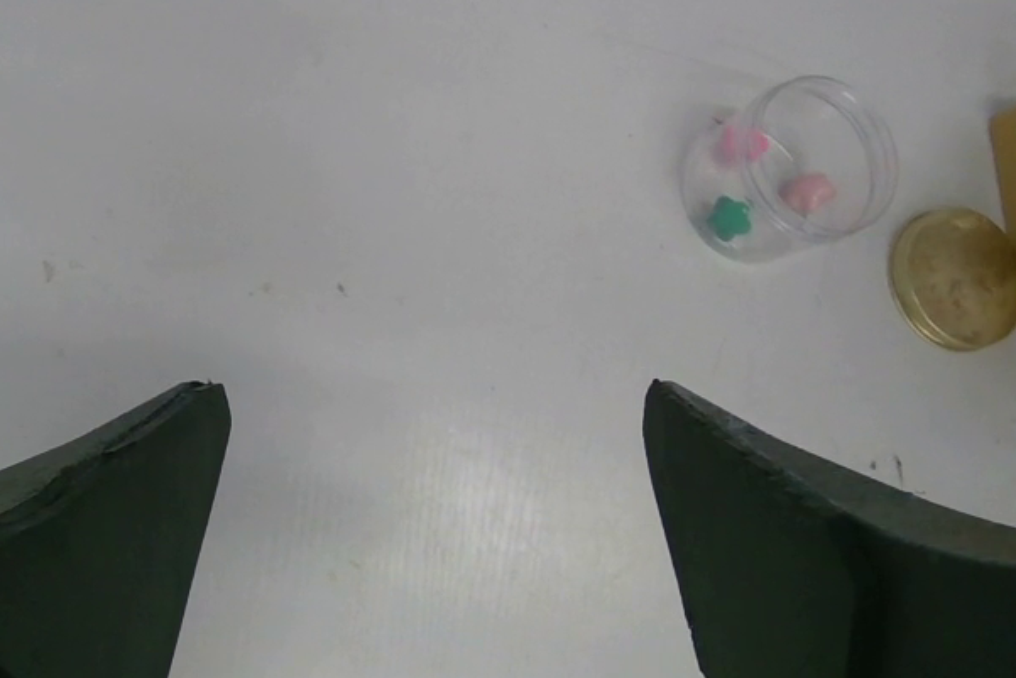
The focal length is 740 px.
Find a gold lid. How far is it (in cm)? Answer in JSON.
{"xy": [959, 271], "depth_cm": 41.5}
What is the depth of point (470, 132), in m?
0.385
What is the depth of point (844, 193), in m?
0.372
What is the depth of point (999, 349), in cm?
42.5
